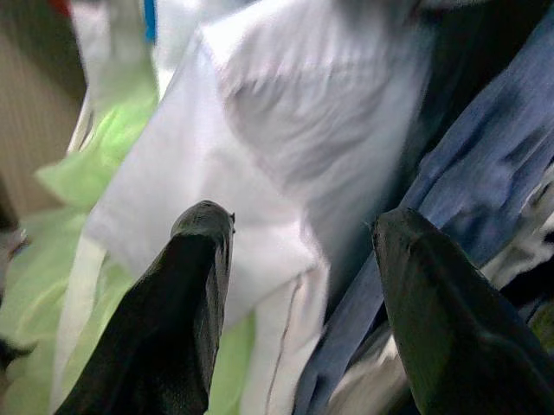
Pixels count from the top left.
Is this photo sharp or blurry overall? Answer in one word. Blurry
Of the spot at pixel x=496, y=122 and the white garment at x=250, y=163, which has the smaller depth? the spot at pixel x=496, y=122
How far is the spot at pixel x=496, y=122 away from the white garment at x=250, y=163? 110 millimetres
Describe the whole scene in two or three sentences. Two dark gripper fingers reach over a pile of crumpled fabric. White cloth lies in the middle, with light green material on the left and blue cloth on the right. A brownish surface shows at the upper left.
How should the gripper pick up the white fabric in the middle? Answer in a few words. Pinch a fold and lift gently.
